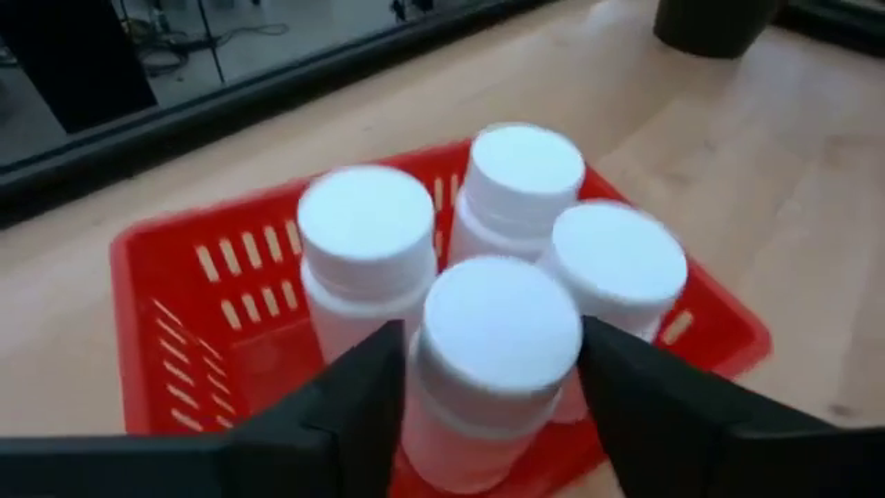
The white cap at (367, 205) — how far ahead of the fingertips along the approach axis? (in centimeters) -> Around 1.6 centimeters forward.
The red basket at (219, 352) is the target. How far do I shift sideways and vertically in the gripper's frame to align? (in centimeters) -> Move the gripper 9.1 centimeters left and 3.1 centimeters down.
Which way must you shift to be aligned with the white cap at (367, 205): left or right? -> From what I can see, left.
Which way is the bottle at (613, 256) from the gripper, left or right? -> Confirmed: right.
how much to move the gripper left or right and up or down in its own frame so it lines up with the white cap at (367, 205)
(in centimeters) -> To center the white cap at (367, 205) on the tool axis, the gripper moves 3.1 centimeters left and 2.8 centimeters up.
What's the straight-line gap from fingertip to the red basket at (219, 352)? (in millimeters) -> It measures 104 millimeters.
